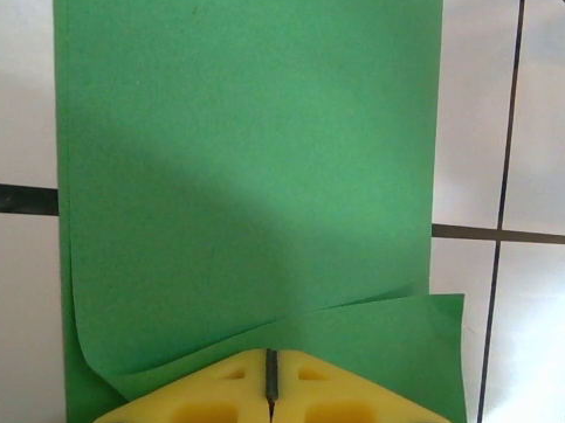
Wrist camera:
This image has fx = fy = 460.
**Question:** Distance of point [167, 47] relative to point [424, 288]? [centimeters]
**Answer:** 9.8 centimeters.

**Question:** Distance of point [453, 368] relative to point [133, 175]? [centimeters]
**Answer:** 11.8 centimeters.

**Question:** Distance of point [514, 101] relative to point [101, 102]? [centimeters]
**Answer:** 15.0 centimeters.

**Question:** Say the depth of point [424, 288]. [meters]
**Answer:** 0.135 meters.

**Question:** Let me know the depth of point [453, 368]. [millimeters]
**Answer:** 145 millimeters.

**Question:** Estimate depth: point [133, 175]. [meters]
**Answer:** 0.074 meters.

